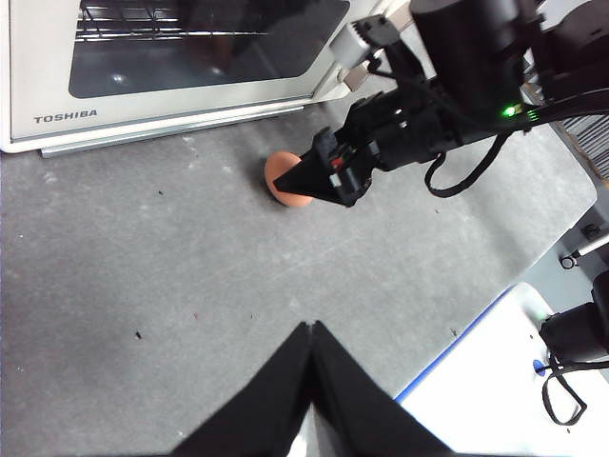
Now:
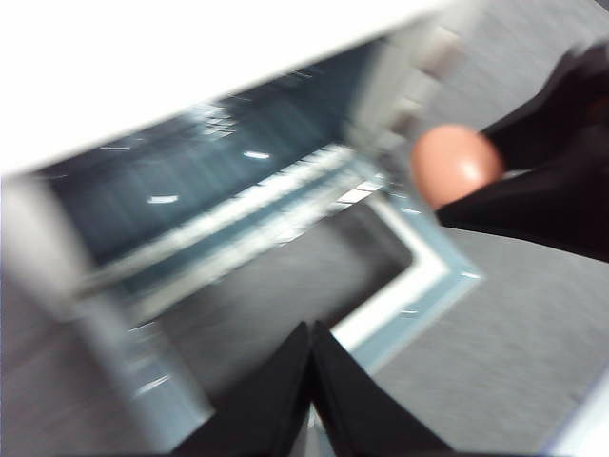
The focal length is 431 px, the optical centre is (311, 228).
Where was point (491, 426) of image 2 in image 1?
[388, 339]
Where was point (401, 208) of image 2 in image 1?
hidden
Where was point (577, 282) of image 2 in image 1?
[461, 248]
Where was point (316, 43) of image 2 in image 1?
out of view
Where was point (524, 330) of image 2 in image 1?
[420, 273]
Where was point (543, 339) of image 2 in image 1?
[433, 283]
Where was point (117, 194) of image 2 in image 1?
hidden
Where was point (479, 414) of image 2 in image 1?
[379, 328]
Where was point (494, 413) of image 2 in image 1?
[391, 330]
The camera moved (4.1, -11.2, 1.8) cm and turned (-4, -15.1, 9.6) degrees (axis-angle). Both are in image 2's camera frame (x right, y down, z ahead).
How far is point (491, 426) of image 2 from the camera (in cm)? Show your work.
Match in image 1: (388, 339)
Lens distortion: small
Corrected for the turn = (388, 339) rotated by (4, 15.1, -9.6) degrees = (528, 291)
Shift in y = 291 − 426 = -135 px
Pixels from centre = 291 − 228 = 63 px
Depth = (focal length × move down − pixels from centre × move ahead) / shift = (431 × (-11.2) − 63 × 1.8) / (-135) = (-4827.2 − 113.4) / (-135) = -4940.6 / (-135) = 36.6 cm
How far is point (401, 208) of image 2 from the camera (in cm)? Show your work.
Match in image 1: hidden, so can't triangulate
Depth ≈ 45.7 cm
